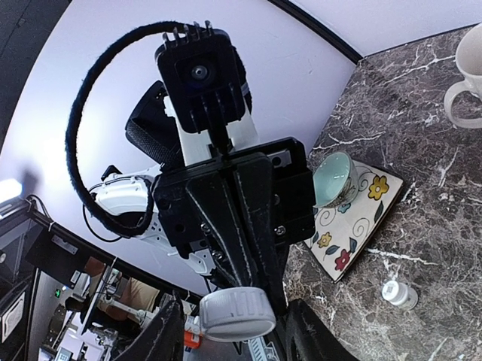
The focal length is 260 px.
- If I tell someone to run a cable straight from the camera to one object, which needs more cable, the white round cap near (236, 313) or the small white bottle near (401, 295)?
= the small white bottle
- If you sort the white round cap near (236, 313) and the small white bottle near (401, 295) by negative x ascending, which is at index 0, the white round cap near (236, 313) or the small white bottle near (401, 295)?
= the small white bottle
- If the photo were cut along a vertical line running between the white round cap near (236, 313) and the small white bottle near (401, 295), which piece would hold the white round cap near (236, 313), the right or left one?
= left
